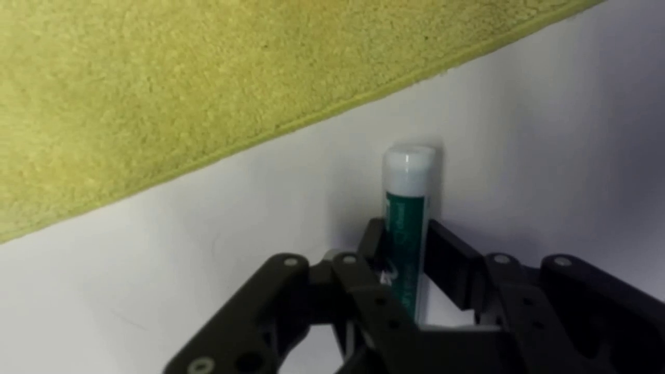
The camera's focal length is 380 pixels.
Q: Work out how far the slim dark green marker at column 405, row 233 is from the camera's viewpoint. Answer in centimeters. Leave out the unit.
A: 15.4
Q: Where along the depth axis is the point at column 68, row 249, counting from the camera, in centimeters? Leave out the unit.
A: 18.1
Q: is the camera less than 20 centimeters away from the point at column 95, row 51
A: Yes
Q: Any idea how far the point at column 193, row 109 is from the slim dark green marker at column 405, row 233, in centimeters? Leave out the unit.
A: 10.0
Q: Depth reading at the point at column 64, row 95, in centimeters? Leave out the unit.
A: 15.4
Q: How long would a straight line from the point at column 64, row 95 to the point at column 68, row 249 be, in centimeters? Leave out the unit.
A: 7.4
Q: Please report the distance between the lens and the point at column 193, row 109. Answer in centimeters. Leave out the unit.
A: 15.6
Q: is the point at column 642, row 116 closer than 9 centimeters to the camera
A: No
